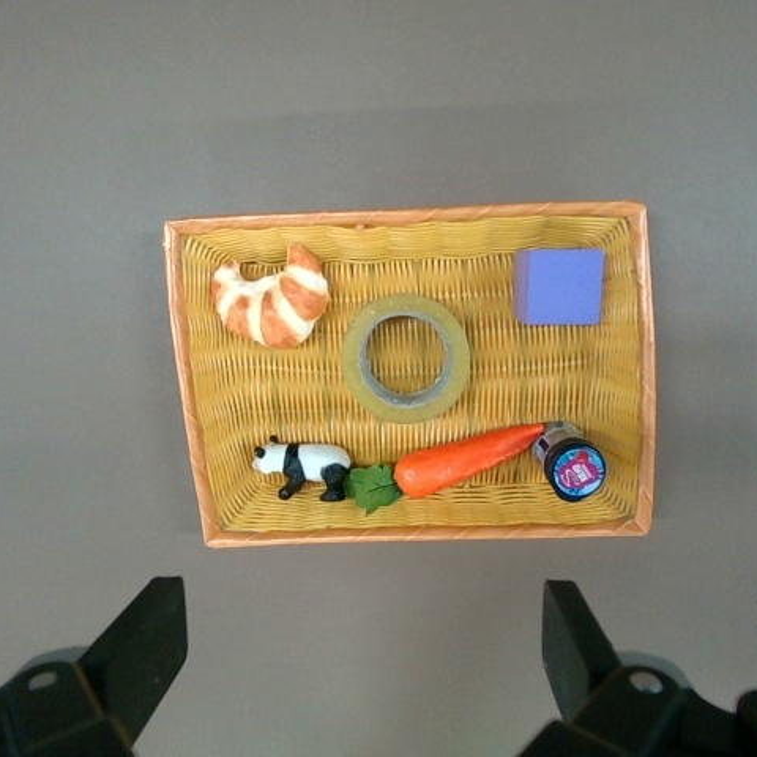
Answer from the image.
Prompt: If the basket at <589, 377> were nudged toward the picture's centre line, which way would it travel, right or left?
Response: left

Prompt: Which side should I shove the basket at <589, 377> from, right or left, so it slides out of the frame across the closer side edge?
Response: left

